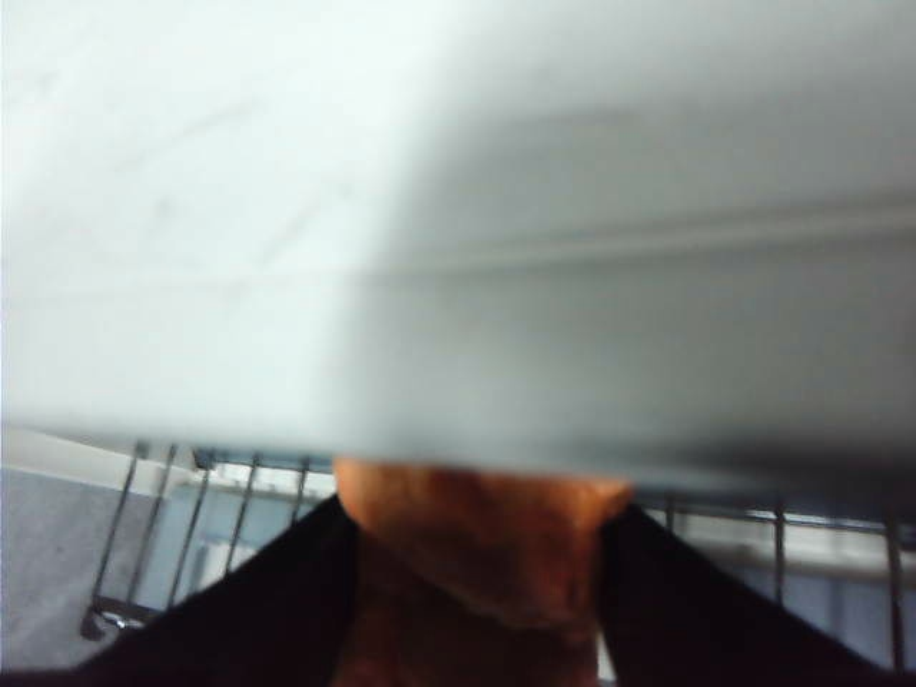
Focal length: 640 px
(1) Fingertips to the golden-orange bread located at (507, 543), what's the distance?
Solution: 0.034 m
